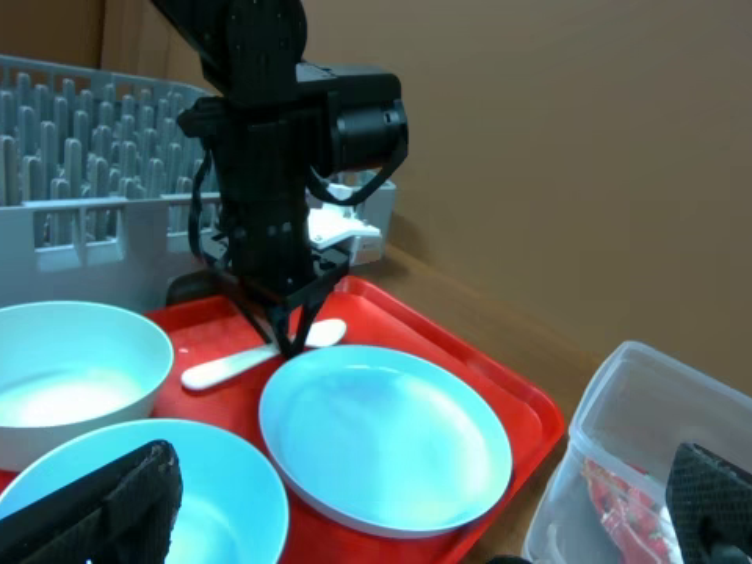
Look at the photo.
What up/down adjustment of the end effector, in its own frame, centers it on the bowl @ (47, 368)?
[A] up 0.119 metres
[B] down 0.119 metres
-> B
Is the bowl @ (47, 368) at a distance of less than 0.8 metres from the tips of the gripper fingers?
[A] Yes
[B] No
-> A
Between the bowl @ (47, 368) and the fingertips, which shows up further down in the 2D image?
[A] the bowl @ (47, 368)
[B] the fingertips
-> B
